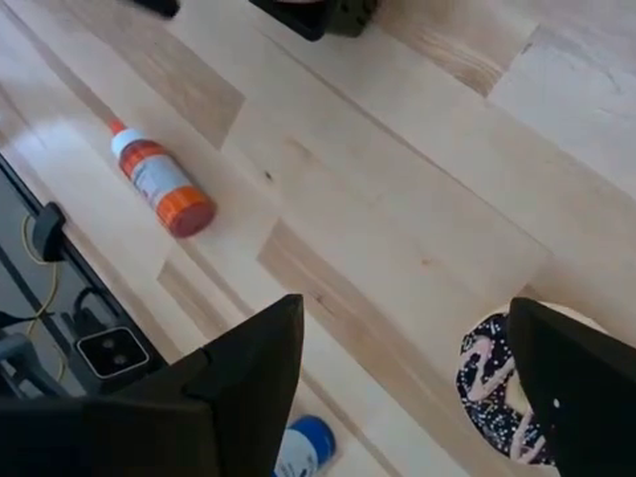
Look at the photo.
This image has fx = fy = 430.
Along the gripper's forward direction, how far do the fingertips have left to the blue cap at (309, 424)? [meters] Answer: 0.140 m.
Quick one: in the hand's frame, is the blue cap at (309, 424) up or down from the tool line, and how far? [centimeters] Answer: Move the gripper 17.0 cm down.
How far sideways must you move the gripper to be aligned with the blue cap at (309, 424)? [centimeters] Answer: It's 5.2 cm left.
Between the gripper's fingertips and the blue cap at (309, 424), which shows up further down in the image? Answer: In the image, the blue cap at (309, 424) appears further down.
